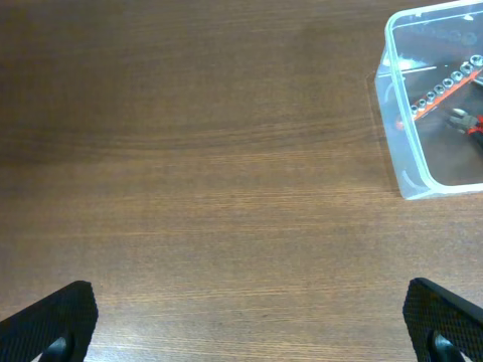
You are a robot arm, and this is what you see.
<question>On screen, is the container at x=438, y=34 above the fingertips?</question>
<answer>yes</answer>
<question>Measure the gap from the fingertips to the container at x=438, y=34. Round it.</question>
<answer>37 centimeters</answer>
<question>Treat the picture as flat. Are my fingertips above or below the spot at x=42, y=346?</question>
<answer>above</answer>
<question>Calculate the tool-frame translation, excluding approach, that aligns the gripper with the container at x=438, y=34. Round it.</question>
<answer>20 centimeters right / 6 centimeters up</answer>
